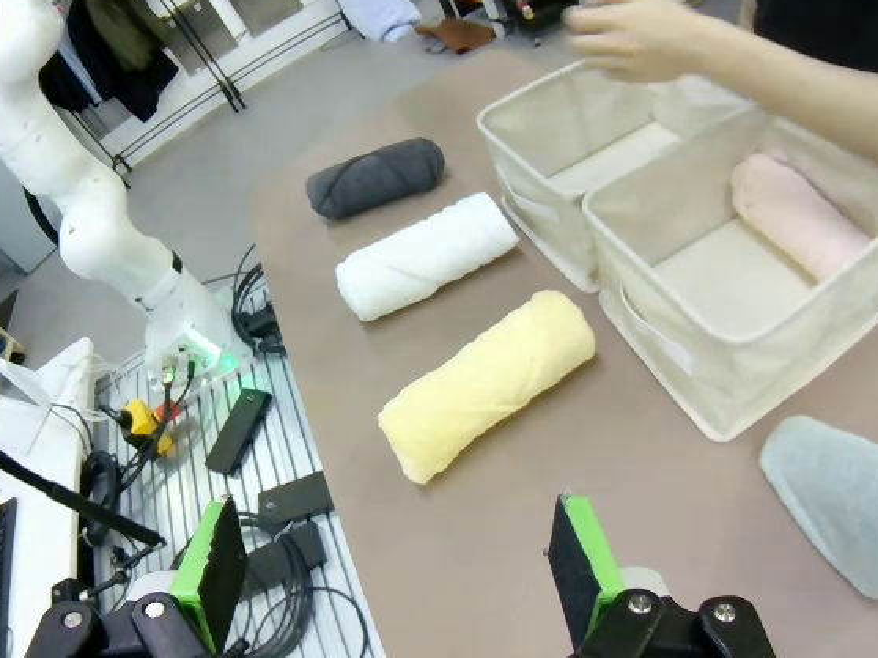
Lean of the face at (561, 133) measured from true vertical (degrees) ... 4 deg
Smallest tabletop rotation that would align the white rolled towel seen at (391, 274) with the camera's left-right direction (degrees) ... 21 deg
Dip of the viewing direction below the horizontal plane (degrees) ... 48 deg
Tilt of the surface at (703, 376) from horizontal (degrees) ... 88 deg
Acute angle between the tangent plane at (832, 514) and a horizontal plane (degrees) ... 88 deg
